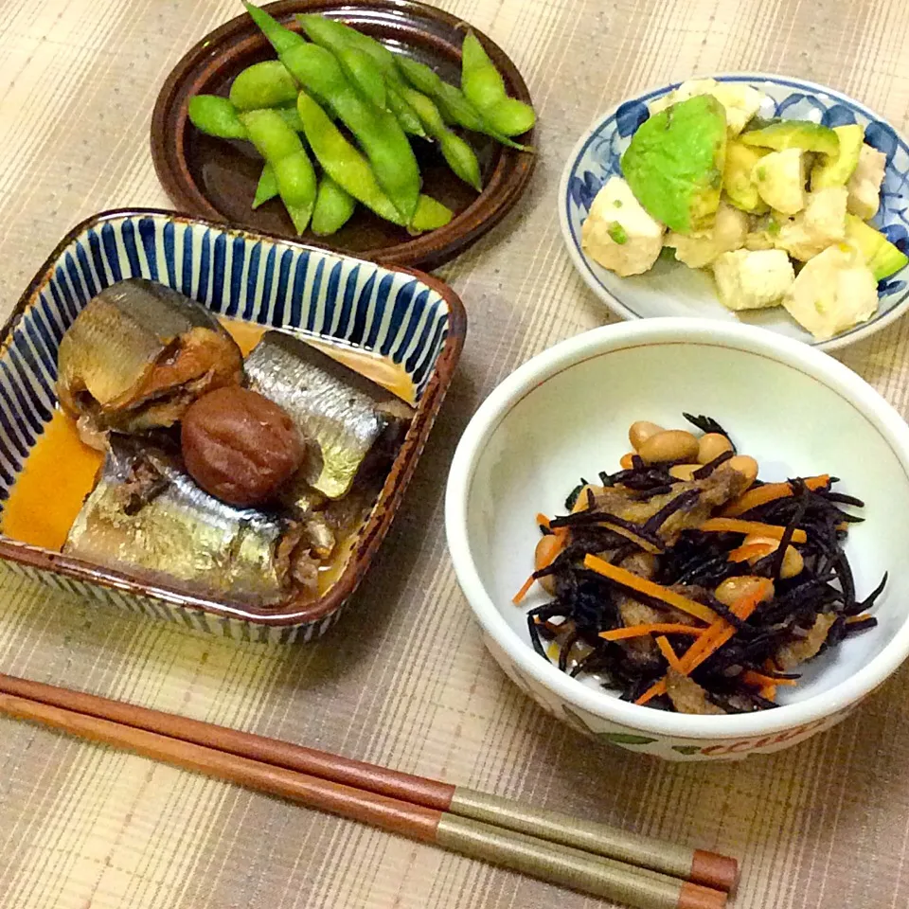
How much is the width of the hijiki seaweed located at (697, 579)? Answer in a sentence. Answer: From the image, the width of the hijiki seaweed located at (697, 579) is estimated at 3.3 inches.
Before the grasp: does the avocado slice located at (680, 163) fit within a 0.5 inches grip aperture? (Y/N) Answer: N
How far back from the lens is the orange carrot julienne located at (710, 639)? Answer in a sentence. Answer: The distance between the camera and the orange carrot julienne located at (710, 639) comes out to 13.7 inches.
Please estimate how far the avocado slice located at (680, 163) lies from the orange carrot julienne located at (710, 639). Answer in a sentence. Answer: The distance from the avocado slice located at (680, 163) to the orange carrot julienne located at (710, 639) is 5.5 inches.
Roughly how long would you say the carrot strip located at (650, 588) is? Answer in a sentence. Answer: The true length of the carrot strip located at (650, 588), not its pixel size, is 1.3 inches.
